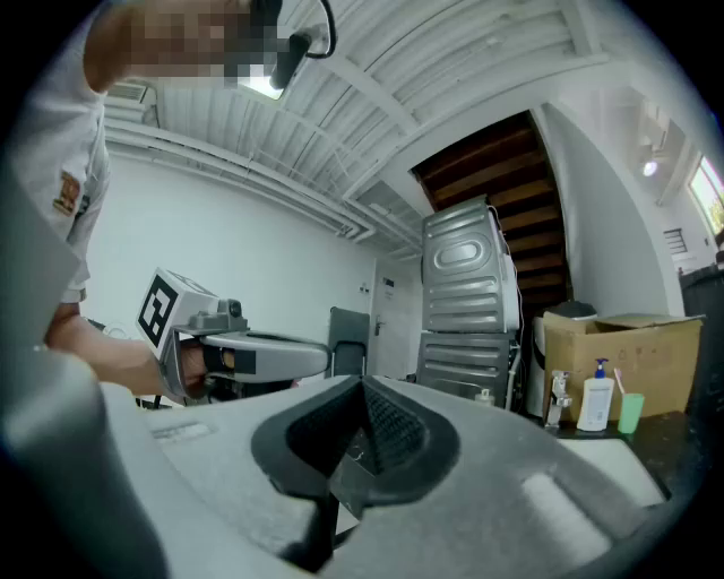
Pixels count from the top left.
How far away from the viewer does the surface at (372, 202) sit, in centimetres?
210

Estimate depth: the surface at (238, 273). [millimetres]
1619

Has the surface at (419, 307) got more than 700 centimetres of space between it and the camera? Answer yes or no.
no

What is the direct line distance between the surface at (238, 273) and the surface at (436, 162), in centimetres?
246

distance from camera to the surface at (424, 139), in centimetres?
118

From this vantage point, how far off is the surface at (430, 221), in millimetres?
1196

